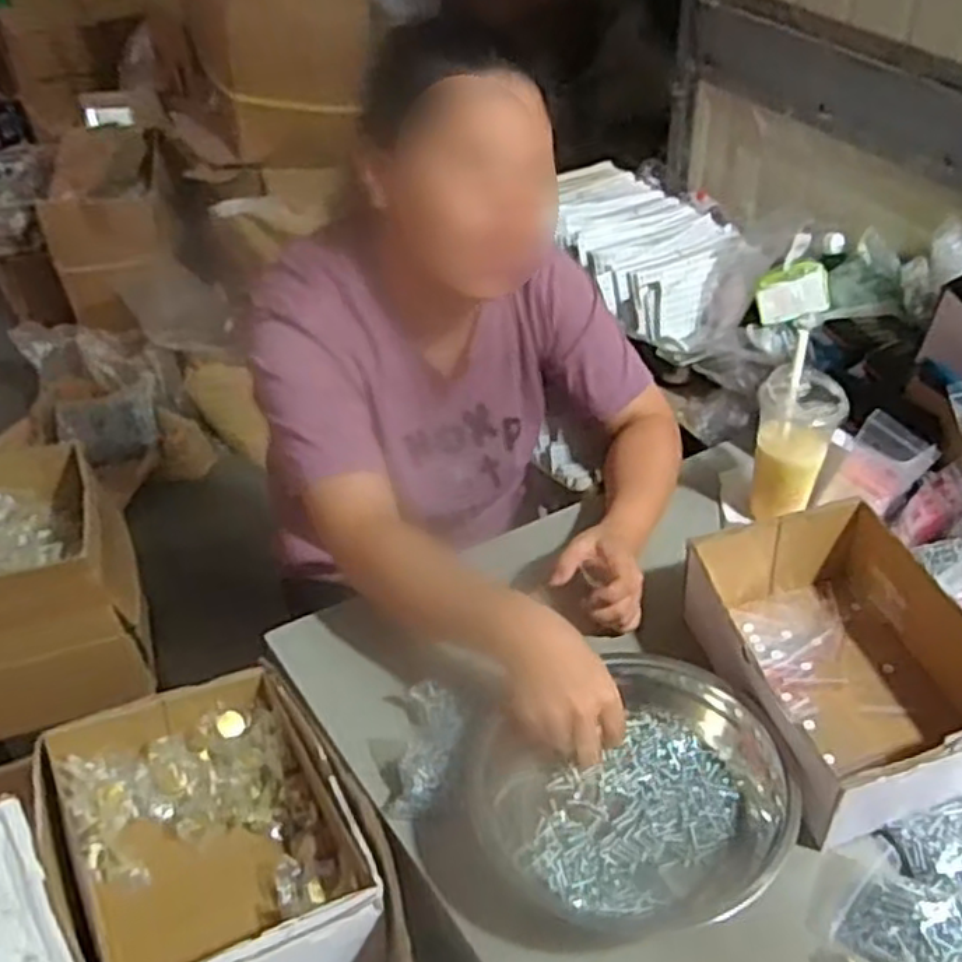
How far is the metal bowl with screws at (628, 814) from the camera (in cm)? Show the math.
Edges: (465, 797), (799, 797)
Real size: about 27.6 cm
Apparent size = 799 - 465 = 334 px
Focal length: about 910 px
Depth = focal length * real size / apparent size = 910 * 27.6 / 334 = 75.2 cm
